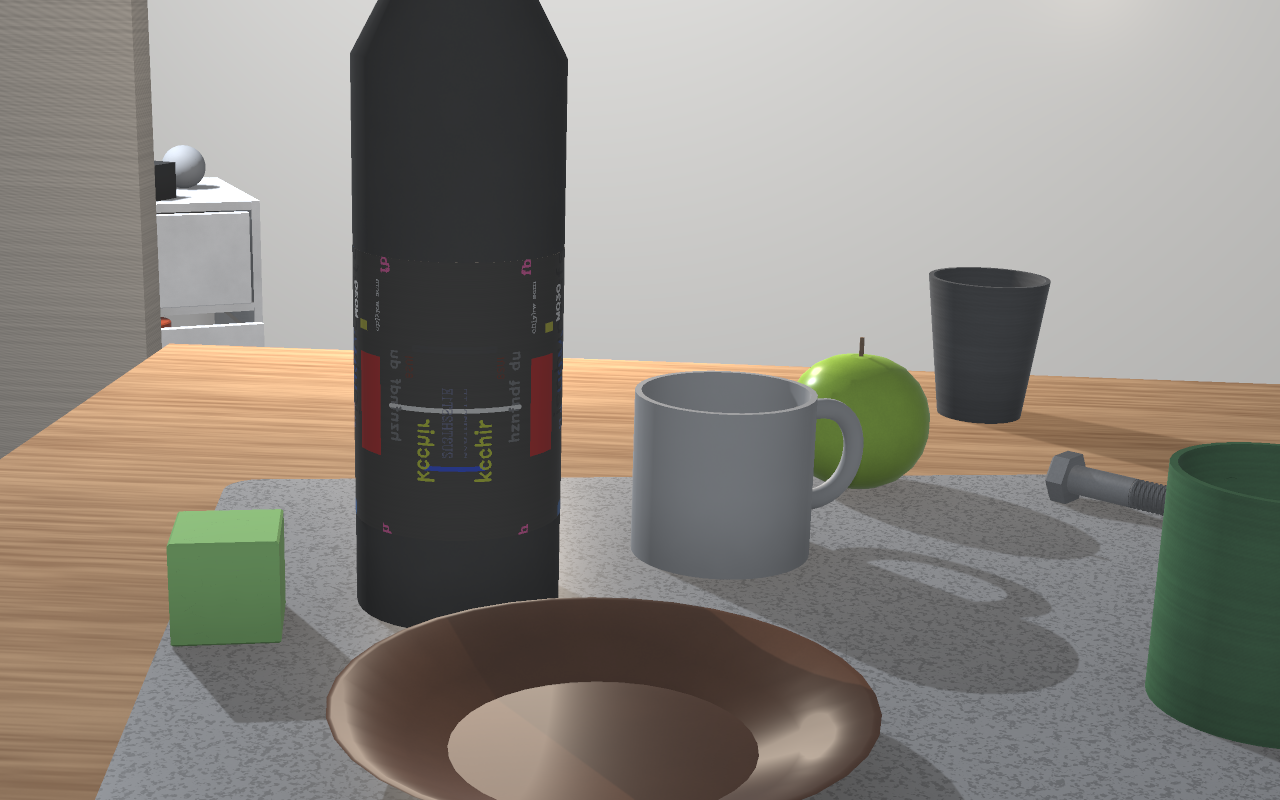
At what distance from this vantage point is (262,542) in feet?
2.204

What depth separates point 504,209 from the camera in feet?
2.172

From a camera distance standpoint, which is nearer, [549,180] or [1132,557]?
[549,180]

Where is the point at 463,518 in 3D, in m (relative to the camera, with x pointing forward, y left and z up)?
(0.688, 0.072, -0.048)

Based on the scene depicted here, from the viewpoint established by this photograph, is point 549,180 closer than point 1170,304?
Yes

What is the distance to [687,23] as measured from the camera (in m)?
4.189

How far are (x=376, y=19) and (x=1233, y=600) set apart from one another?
0.391 m

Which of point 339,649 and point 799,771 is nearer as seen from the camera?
point 799,771

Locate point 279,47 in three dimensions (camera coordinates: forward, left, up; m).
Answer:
(4.579, 0.978, 0.956)

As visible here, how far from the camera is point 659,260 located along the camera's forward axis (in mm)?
4352

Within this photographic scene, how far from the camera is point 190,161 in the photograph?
8.573ft

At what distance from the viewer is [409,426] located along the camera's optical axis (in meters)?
0.681

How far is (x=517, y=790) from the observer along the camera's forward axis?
558 millimetres

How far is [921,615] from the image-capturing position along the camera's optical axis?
28.89 inches

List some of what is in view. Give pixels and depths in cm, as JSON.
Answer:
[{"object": "block", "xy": [226, 577], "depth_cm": 67.2}, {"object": "bolt", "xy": [1100, 485], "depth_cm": 88.1}]

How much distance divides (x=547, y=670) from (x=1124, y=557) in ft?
1.048

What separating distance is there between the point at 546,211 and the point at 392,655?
186 mm

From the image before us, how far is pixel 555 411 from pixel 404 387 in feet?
0.220
